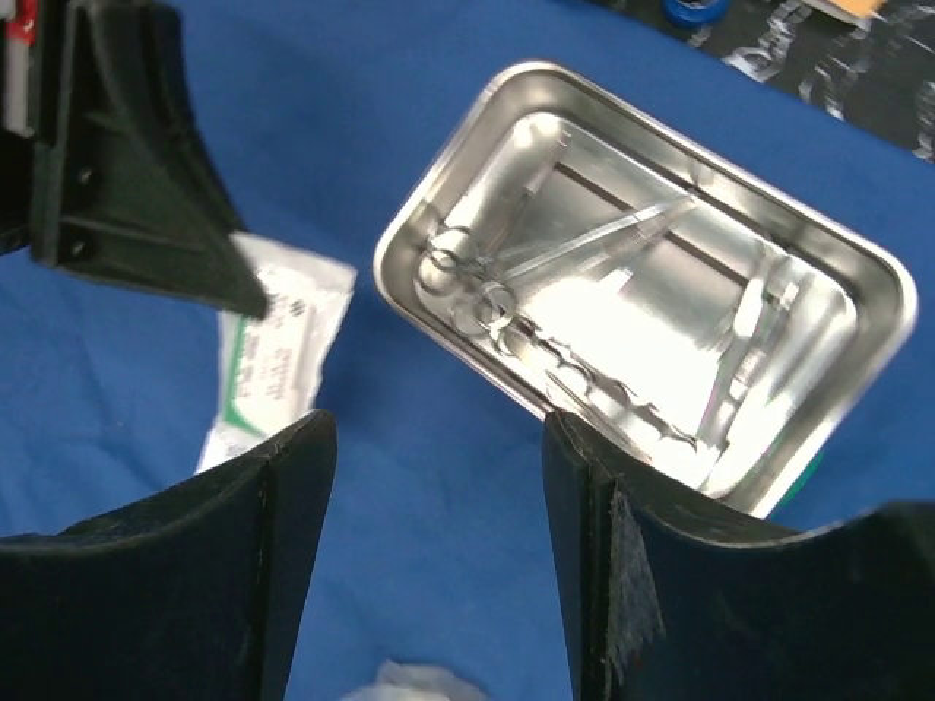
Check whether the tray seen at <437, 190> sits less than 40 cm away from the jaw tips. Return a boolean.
True
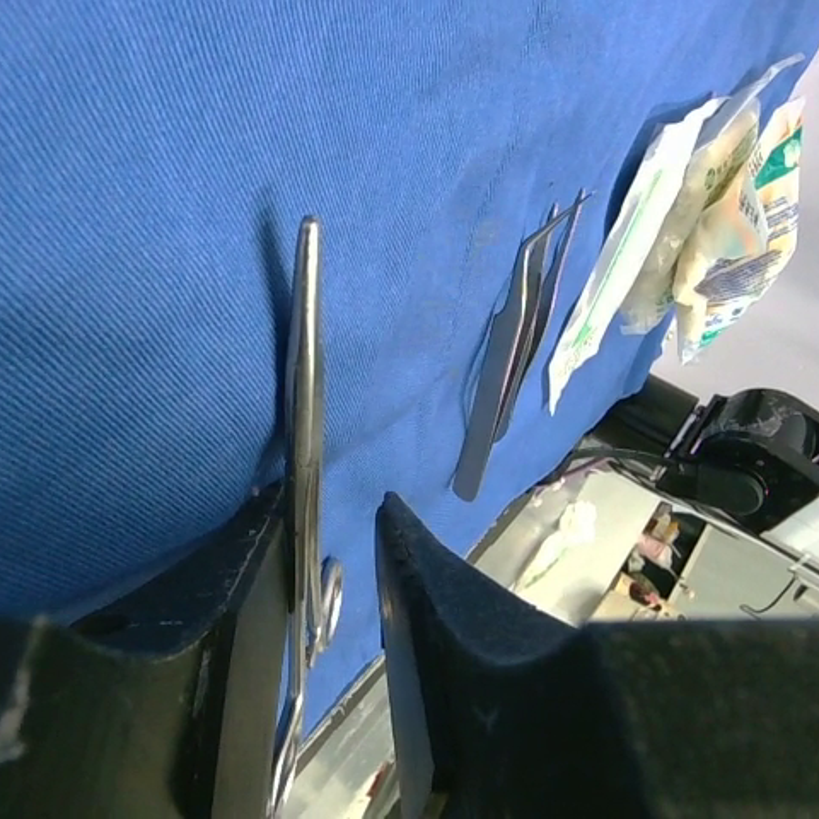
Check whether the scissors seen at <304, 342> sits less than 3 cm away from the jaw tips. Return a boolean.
False
